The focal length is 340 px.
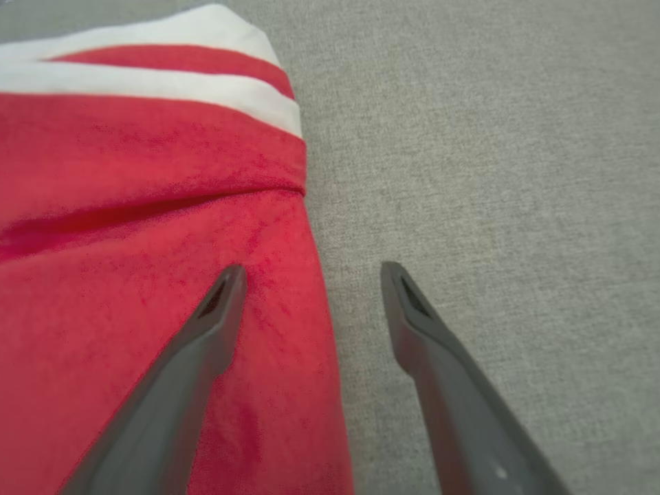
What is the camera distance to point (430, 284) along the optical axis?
0.12m

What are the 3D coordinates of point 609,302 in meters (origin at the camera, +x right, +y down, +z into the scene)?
(0.095, 0.019, 0.122)

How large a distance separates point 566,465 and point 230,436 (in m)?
0.10

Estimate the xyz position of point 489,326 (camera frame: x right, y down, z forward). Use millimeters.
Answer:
(52, 26, 117)

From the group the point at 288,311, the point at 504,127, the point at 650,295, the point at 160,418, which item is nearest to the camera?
the point at 160,418

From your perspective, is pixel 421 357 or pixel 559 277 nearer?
pixel 421 357

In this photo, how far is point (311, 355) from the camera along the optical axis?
9.9 centimetres

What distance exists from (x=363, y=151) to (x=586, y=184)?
8.8 centimetres

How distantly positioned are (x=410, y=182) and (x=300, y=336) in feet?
0.24

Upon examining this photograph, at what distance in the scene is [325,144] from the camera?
140mm

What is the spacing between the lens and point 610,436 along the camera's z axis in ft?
0.35

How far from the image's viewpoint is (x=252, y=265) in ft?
0.35

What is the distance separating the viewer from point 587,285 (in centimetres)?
12.4

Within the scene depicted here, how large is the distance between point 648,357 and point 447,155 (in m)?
0.10

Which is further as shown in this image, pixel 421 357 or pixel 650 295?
pixel 650 295

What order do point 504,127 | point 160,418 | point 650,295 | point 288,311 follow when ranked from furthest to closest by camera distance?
1. point 504,127
2. point 650,295
3. point 288,311
4. point 160,418

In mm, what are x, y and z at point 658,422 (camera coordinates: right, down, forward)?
(102, 54, 109)

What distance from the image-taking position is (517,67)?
16.3 cm

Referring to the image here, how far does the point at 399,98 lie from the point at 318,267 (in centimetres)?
9.0

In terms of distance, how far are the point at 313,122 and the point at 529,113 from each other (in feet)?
0.30

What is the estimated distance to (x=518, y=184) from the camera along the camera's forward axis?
0.451 ft

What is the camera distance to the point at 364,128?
145 millimetres

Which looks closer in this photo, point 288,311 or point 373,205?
point 288,311
